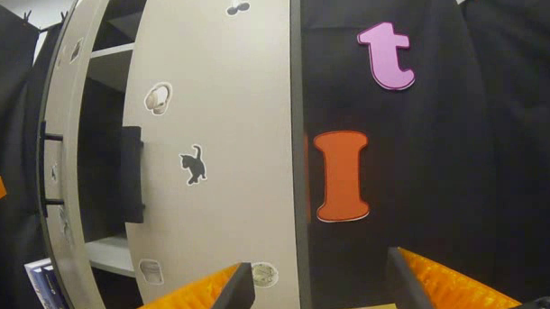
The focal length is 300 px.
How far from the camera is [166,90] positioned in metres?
0.43

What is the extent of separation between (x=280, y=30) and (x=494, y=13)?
0.99 metres

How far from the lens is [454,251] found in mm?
836

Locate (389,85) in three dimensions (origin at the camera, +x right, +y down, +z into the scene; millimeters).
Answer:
(386, -267, 901)

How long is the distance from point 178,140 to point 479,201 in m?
0.98

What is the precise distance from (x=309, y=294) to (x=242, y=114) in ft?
1.04

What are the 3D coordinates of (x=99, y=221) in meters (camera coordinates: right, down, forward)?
(-0.471, 0.206, 0.651)

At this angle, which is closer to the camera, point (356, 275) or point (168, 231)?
point (168, 231)

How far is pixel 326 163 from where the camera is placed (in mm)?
911

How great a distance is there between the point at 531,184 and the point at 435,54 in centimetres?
63.7

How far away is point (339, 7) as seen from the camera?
0.93 m

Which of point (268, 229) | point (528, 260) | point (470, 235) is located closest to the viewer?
point (268, 229)

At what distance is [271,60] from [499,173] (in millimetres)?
922

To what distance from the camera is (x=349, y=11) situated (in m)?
0.93

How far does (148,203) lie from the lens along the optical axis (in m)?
0.42

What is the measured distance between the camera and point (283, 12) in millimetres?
417

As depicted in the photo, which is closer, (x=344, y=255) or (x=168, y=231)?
(x=168, y=231)

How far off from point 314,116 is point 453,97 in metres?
0.52

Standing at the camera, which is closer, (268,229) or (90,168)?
(268,229)

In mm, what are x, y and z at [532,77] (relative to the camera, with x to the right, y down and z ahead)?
(841, -279, 635)

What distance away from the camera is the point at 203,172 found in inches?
16.22

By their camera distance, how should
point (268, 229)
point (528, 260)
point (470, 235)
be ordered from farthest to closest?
point (470, 235)
point (528, 260)
point (268, 229)

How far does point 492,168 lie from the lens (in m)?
0.82
